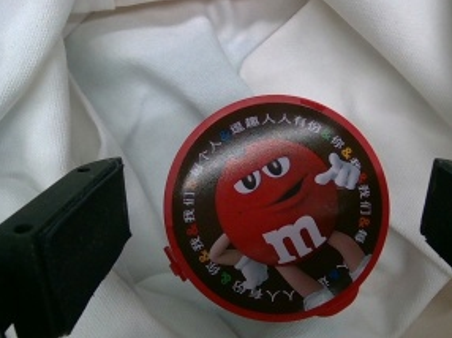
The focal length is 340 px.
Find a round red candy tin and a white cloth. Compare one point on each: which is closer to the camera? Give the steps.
Round red candy tin: at (277, 209), depth ≈ 9.5 cm
White cloth: at (414, 45), depth ≈ 14.6 cm
Depths: 9.5 < 14.6
Answer: round red candy tin
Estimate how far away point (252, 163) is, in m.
0.10
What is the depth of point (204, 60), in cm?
17.0
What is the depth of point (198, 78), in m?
0.17
